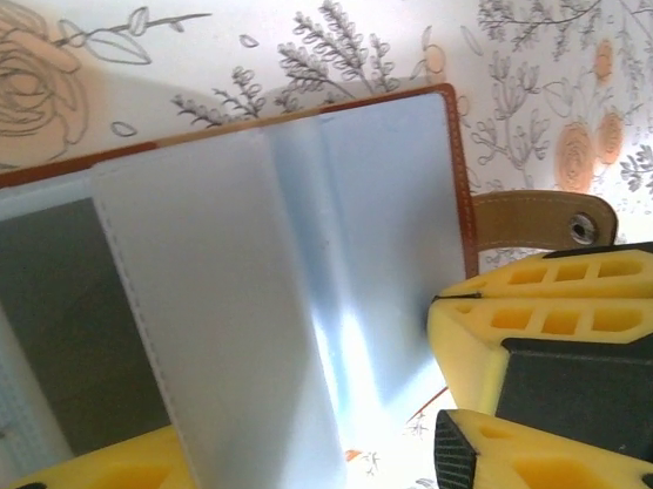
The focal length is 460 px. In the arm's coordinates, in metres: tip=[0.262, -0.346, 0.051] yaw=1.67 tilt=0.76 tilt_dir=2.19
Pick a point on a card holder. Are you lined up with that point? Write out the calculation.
Card holder: pixel (399, 192)
Spot straight below the gripper: (255, 383)
Error right in the image: about 0.043 m
Error up in the image: about 0.051 m
Image right, in the arm's axes = (cos(yaw), sin(yaw)) = (cos(1.67), sin(1.67)) = (-0.099, 0.995)
Image up, in the arm's axes = (-sin(yaw), cos(yaw)) = (-0.995, -0.099)
Move = error right * image right + error up * image up = 0.043 * (-0.099, 0.995) + 0.051 * (-0.995, -0.099) = (-0.055, 0.038) m
New position = tip + move = (0.262, -0.346) + (-0.055, 0.038) = (0.207, -0.308) m
Distance to move = sqrt((-0.055)^2 + 0.038^2) = 0.067 m
Lined up (within 0.02 m)? 0.067 >= 0.02, so no
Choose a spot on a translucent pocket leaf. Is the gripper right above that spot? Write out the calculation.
Translucent pocket leaf: pixel (223, 333)
Spot straight below the gripper: (255, 383)
Error right in the image: about -0.027 m
Error up in the image: about 0.026 m
Image right, in the arm's axes = (cos(yaw), sin(yaw)) = (cos(1.67), sin(1.67)) = (-0.099, 0.995)
Image up, in the arm's axes = (-sin(yaw), cos(yaw)) = (-0.995, -0.099)
Move = error right * image right + error up * image up = -0.027 * (-0.099, 0.995) + 0.026 * (-0.995, -0.099) = (-0.023, -0.029) m
New position = tip + move = (0.262, -0.346) + (-0.023, -0.029) = (0.239, -0.375) m
Distance to move = sqrt((-0.023)^2 + (-0.029)^2) = 0.037 m
Lined up (within 0.02 m)? 0.037 >= 0.02, so no
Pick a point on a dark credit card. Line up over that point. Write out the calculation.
Dark credit card: pixel (41, 310)
Spot straight below the gripper: (255, 383)
Error right in the image: about -0.047 m
Error up in the image: about 0.028 m
Image right, in the arm's axes = (cos(yaw), sin(yaw)) = (cos(1.67), sin(1.67)) = (-0.099, 0.995)
Image up, in the arm's axes = (-sin(yaw), cos(yaw)) = (-0.995, -0.099)
Move = error right * image right + error up * image up = -0.047 * (-0.099, 0.995) + 0.028 * (-0.995, -0.099) = (-0.023, -0.050) m
New position = tip + move = (0.262, -0.346) + (-0.023, -0.050) = (0.239, -0.396) m
Distance to move = sqrt((-0.023)^2 + (-0.050)^2) = 0.055 m
Already lined up (within 0.02 m)? 0.055 >= 0.02, so no
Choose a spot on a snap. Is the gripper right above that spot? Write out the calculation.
Snap: pixel (584, 226)
Spot straight below the gripper: (255, 383)
Error right in the image: about 0.090 m
Error up in the image: about 0.039 m
Image right, in the arm's axes = (cos(yaw), sin(yaw)) = (cos(1.67), sin(1.67)) = (-0.099, 0.995)
Image up, in the arm's axes = (-sin(yaw), cos(yaw)) = (-0.995, -0.099)
Move = error right * image right + error up * image up = 0.090 * (-0.099, 0.995) + 0.039 * (-0.995, -0.099) = (-0.048, 0.086) m
New position = tip + move = (0.262, -0.346) + (-0.048, 0.086) = (0.214, -0.260) m
Distance to move = sqrt((-0.048)^2 + 0.086^2) = 0.098 m
Lined up (within 0.02 m)? 0.098 >= 0.02, so no
